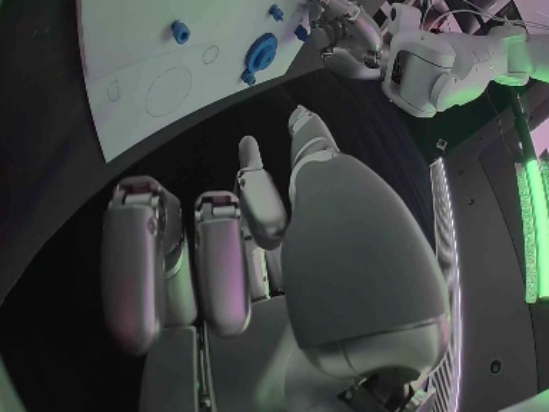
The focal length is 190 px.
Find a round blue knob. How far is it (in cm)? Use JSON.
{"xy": [179, 32], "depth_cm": 11.6}
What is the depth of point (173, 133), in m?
0.249
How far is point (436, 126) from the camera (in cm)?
219.1
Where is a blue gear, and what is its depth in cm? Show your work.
Position in the image: (263, 52)
Opposite edges: (243, 81), (274, 35)
Span in pixels = sqrt((274 - 243)**2 + (81 - 35)**2) = 55 px
True span ~ 7.8 cm
Distance from the camera = focal length * true span / span in pixels = 190 * 7.8 / 55 = 26.9 cm
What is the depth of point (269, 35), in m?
0.256
